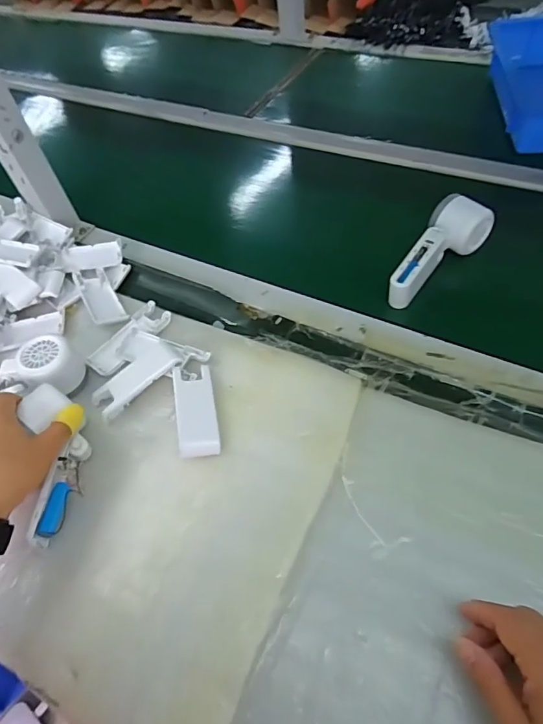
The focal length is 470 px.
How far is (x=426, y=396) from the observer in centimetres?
46.8

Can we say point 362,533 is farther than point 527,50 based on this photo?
No

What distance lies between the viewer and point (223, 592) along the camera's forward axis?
1.238 feet

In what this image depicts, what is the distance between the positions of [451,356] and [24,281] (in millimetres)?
502

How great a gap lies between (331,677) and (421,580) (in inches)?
3.89

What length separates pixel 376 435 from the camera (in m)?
0.441

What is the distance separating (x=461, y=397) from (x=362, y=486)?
0.141 m

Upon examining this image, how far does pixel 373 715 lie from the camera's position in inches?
13.01

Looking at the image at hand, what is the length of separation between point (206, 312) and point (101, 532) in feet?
0.868

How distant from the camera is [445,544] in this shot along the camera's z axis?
1.270ft

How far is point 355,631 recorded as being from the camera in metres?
0.358

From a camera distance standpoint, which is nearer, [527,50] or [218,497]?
[218,497]

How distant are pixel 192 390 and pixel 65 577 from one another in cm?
19.4

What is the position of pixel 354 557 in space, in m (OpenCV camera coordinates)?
(0.068, 0.160, 0.387)

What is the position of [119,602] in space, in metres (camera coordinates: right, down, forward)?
(-0.124, 0.196, 0.384)

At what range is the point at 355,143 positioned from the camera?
2.653 ft

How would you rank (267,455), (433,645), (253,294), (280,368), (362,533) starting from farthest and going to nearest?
(253,294) → (280,368) → (267,455) → (362,533) → (433,645)

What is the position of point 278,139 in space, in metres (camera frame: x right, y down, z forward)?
(0.013, -0.401, 0.852)

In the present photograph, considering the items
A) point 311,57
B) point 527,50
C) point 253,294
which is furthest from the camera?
point 311,57

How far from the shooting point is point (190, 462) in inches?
17.57

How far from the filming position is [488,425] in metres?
0.444

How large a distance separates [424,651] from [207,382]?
295 millimetres

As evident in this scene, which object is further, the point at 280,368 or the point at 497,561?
the point at 280,368
